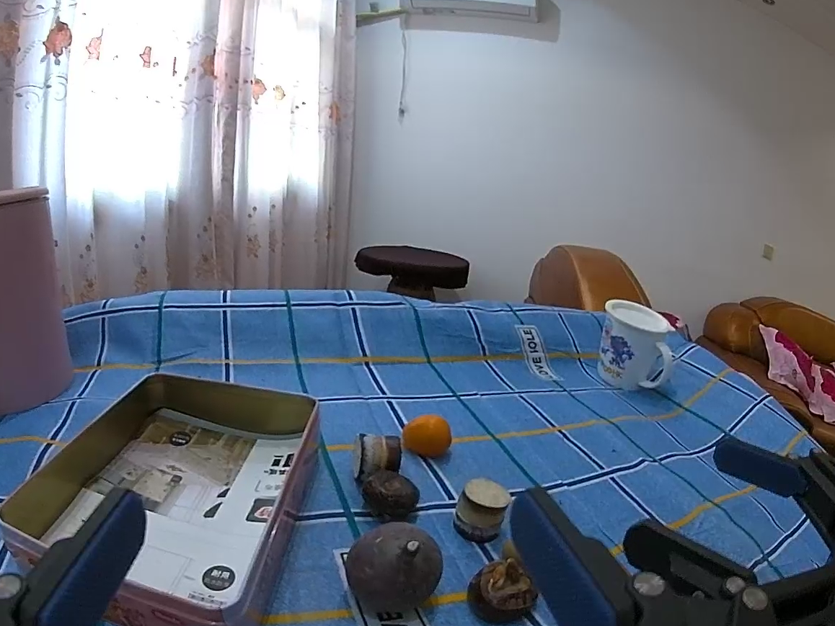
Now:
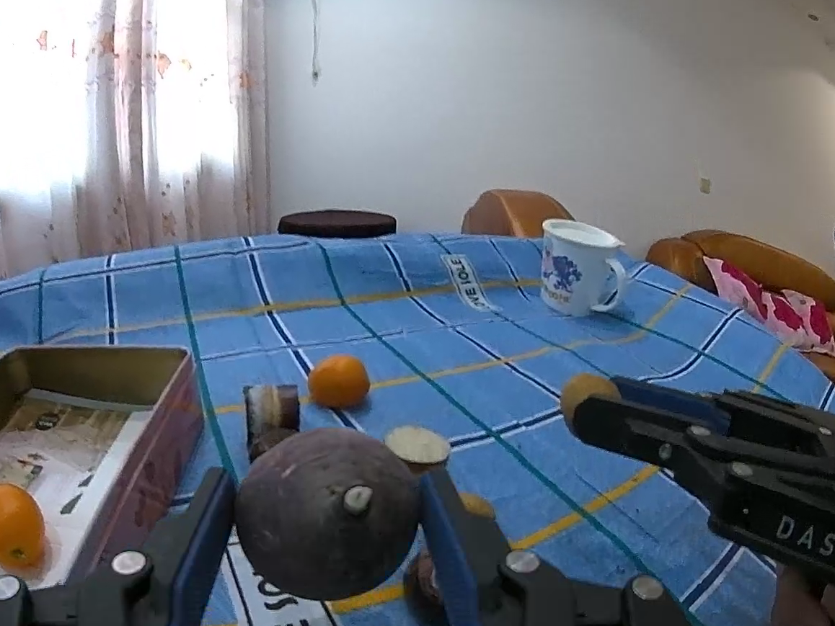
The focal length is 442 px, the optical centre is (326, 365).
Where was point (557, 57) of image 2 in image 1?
[634, 114]
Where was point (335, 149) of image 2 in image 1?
[416, 187]
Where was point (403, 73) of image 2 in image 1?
[486, 119]
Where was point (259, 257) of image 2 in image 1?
[360, 312]
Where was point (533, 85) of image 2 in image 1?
[609, 140]
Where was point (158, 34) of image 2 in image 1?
[255, 60]
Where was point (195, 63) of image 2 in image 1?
[287, 91]
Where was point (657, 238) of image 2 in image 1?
[718, 302]
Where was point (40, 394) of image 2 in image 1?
[171, 414]
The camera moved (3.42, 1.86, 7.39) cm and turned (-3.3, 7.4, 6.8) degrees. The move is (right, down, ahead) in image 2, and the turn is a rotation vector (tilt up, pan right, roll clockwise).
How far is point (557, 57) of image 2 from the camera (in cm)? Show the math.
In image 1: (634, 114)
Lens distortion: too large to triangulate
Depth ≈ 184.5 cm
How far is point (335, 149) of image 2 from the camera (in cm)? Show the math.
In image 1: (416, 187)
Lens distortion: too large to triangulate
Depth ≈ 239.4 cm
